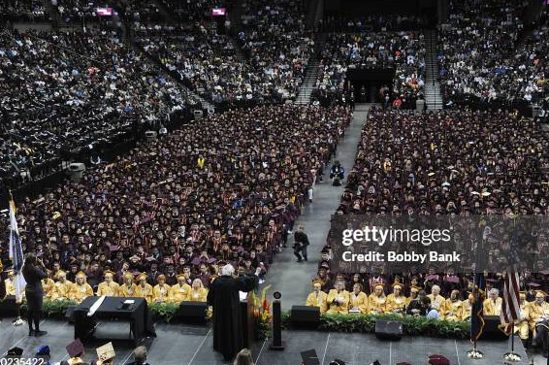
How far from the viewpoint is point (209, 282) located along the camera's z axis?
15.3 metres

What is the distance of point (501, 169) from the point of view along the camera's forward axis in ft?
79.2

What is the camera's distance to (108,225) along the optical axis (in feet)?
65.4

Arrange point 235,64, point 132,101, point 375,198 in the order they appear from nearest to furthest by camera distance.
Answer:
point 375,198 < point 132,101 < point 235,64

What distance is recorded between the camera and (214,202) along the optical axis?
22.5 metres

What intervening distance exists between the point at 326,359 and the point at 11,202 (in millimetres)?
6449

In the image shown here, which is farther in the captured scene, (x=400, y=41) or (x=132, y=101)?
(x=400, y=41)

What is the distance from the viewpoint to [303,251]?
18.9 m

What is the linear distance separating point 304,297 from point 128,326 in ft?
18.4

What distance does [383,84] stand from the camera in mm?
51284

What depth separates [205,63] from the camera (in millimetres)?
52055

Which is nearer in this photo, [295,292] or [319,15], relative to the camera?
[295,292]

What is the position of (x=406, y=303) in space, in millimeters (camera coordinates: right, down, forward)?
(2814, 2566, 13630)

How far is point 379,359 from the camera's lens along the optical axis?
10.8 metres

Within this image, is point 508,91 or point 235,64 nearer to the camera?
point 508,91

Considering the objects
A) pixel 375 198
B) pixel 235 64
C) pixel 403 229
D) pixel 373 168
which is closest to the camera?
pixel 403 229

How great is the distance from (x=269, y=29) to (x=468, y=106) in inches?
860

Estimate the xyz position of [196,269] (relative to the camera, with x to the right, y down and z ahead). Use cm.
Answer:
(-195, 217, 1604)

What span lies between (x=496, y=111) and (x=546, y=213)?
23.2m

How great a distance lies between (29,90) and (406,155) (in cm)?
2152

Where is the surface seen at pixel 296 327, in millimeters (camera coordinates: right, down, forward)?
(416, 2762, 12228)

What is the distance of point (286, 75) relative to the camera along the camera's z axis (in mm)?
50346

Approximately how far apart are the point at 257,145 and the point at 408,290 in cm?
1757
